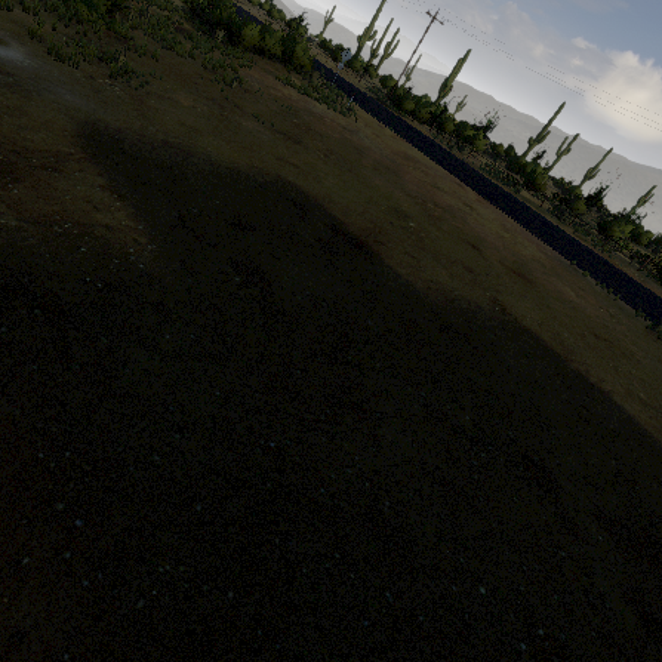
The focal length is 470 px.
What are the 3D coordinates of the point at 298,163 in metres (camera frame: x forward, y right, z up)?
(13.63, -1.00, 4.88)

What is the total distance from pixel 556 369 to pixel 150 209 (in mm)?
8521

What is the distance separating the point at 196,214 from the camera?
7.74m

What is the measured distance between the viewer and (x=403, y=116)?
136 ft

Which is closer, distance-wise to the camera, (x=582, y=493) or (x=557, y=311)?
(x=582, y=493)

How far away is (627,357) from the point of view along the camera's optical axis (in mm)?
13763

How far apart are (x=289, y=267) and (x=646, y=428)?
7.88m

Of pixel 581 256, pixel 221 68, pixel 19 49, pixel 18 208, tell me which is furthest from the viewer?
pixel 581 256

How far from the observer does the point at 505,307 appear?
12.0m

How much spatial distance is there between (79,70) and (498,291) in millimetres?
11877

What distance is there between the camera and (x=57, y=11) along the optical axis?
14.6 m

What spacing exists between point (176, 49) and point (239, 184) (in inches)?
456

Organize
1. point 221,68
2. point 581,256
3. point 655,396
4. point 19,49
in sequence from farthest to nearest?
1. point 581,256
2. point 221,68
3. point 655,396
4. point 19,49

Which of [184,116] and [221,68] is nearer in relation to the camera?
[184,116]

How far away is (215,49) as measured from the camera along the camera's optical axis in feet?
76.0

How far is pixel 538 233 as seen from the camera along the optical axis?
76.6 ft

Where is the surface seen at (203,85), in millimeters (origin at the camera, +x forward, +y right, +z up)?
(16019, -4498, 8616)

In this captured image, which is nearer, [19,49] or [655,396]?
[19,49]

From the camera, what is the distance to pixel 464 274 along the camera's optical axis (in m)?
12.5

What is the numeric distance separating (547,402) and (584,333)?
5885 mm

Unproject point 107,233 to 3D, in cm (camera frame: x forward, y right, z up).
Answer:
(588, -293, 128)

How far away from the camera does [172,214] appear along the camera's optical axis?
7237 millimetres

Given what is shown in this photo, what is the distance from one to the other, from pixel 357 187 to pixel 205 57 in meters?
10.5
